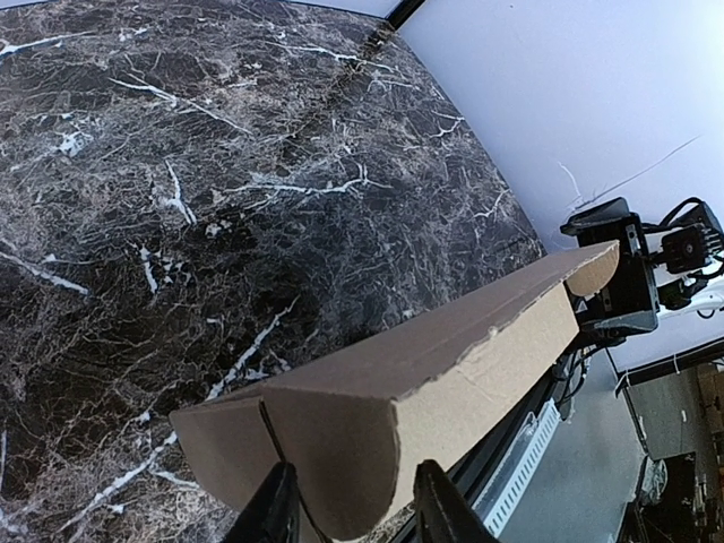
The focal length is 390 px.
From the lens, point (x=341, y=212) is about 16.8 in away.
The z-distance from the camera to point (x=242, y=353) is 11.9 in.
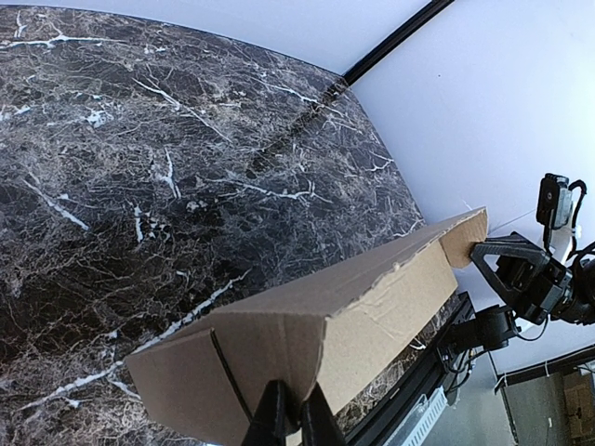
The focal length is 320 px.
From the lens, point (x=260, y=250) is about 15.2 in away.
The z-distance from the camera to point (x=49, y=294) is 8.4 in.
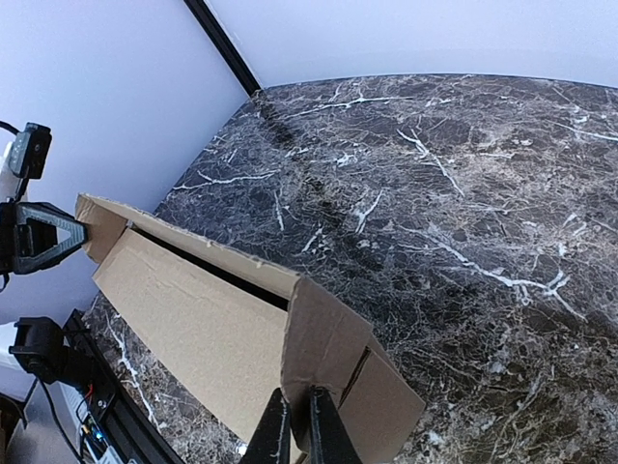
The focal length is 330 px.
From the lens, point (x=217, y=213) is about 21.7 in away.
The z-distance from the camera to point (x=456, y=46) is 18.6 in.
